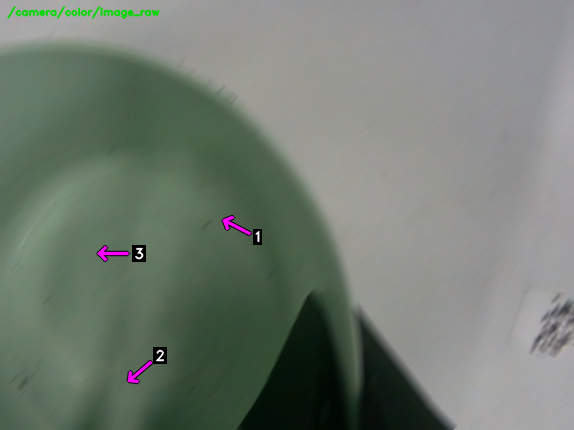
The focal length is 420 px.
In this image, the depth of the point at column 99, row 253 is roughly 12 cm.
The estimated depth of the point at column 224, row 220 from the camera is 12 cm.
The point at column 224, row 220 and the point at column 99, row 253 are 4 cm apart.
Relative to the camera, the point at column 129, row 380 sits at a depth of 12 cm.
